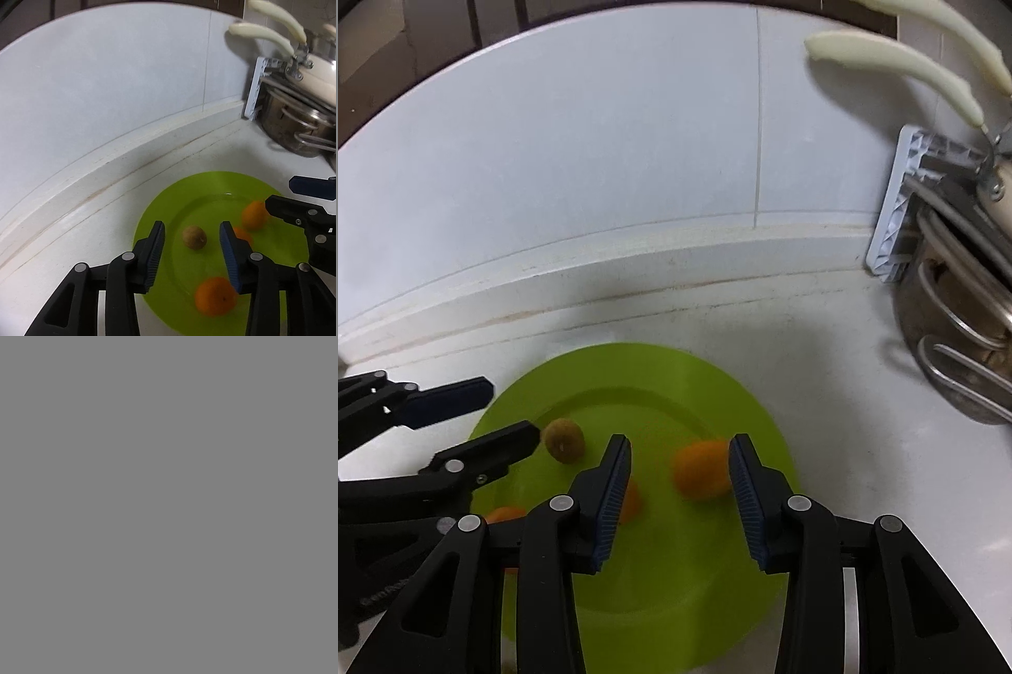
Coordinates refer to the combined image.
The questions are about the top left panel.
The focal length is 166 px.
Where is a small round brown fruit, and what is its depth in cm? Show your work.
Location: (194, 237)
Edges: (182, 241), (206, 235)
Size in the image = √((206 - 182)² + (241 - 235)²) = 25 px
True size ≈ 2.7 cm
Depth = focal length × true size / size in the image = 166 × 2.7 / 25 = 17.9 cm
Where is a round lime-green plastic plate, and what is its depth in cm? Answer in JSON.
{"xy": [164, 205], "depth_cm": 20.4}
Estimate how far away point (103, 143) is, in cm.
20.4
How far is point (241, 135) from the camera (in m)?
0.341
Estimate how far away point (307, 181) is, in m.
0.132
